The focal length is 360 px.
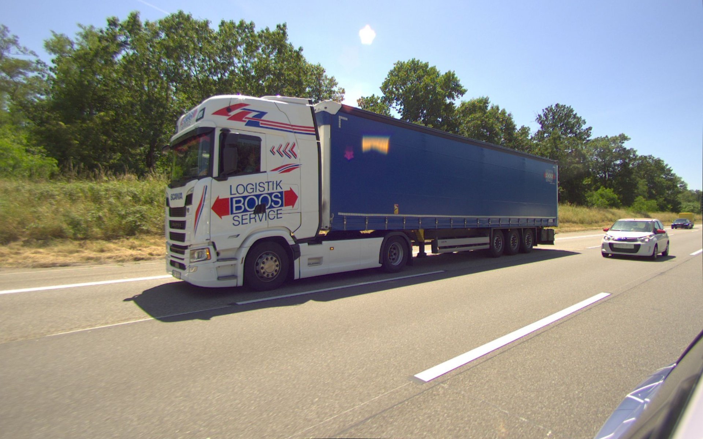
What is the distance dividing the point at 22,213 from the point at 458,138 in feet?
47.1

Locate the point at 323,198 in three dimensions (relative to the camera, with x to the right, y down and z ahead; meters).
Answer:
(-0.52, -0.35, 8.08)

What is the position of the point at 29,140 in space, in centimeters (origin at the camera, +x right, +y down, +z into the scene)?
(-2187, -495, 2506)

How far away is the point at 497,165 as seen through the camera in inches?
515

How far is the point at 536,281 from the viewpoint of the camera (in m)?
8.21

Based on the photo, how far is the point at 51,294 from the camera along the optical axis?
22.4 ft

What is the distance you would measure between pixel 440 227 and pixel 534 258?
3.88 metres

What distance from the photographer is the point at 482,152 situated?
12413mm

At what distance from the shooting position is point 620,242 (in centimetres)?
1334

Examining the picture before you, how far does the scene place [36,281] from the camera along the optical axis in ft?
26.8

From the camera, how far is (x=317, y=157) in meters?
8.03

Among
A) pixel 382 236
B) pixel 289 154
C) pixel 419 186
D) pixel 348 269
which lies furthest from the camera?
pixel 419 186

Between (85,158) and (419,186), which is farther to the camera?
(85,158)

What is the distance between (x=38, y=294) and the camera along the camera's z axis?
267 inches

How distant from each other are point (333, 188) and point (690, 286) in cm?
786

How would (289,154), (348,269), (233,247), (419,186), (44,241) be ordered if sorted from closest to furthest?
(233,247) → (289,154) → (348,269) → (419,186) → (44,241)

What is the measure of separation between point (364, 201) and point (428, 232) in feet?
10.3

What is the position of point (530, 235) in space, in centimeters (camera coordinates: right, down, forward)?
(763, 79, 1508)

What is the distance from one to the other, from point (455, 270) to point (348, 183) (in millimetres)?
3799

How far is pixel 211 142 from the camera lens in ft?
25.6

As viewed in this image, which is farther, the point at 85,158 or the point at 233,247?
the point at 85,158

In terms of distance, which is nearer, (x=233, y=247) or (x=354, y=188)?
(x=233, y=247)

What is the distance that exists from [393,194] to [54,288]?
25.1ft
